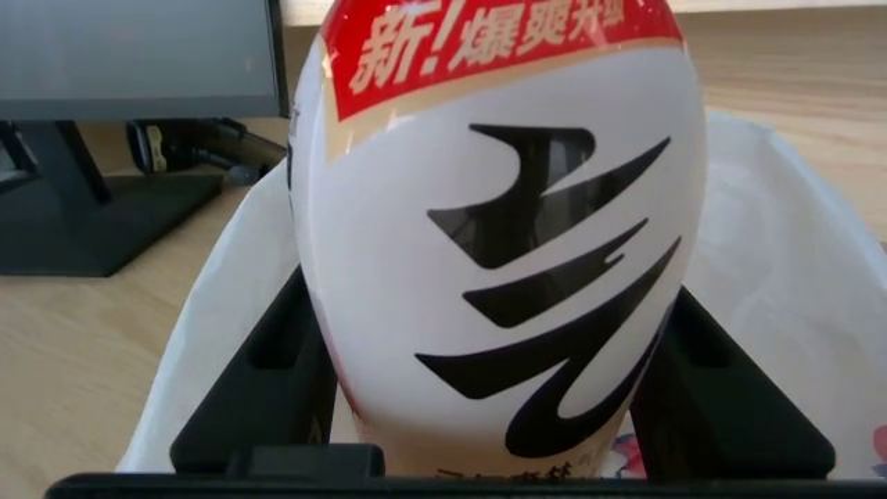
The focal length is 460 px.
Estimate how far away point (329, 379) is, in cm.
8.9
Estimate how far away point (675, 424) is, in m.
0.077
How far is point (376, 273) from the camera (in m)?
0.065
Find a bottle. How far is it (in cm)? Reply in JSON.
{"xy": [496, 164], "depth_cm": 5.8}
